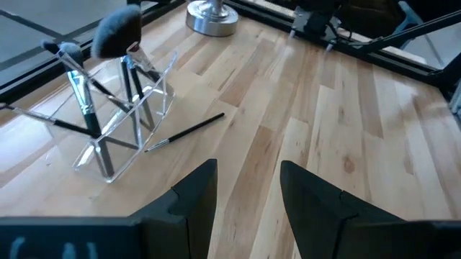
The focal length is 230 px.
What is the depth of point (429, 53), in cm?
319.3
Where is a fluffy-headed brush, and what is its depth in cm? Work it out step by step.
Position in the image: (119, 33)
Edge pixels: (96, 31), (140, 31)
Apparent span = 140 − 96 = 44 px
Physical span ≈ 4.7 cm
Depth = focal length × physical span ÷ apparent span = 230 × 4.7 ÷ 44 = 24.6 cm
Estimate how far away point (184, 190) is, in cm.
7.2
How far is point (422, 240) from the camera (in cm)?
3.8
